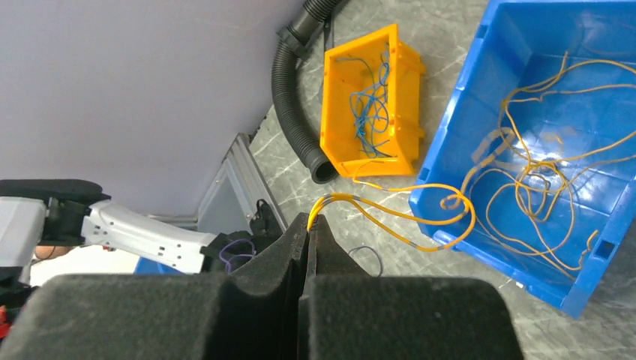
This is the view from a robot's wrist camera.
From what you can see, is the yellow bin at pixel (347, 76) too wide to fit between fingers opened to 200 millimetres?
No

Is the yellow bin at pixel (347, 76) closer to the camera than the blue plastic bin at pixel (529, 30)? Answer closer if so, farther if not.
Farther

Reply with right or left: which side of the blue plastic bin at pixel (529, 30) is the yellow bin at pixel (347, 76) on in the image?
Left

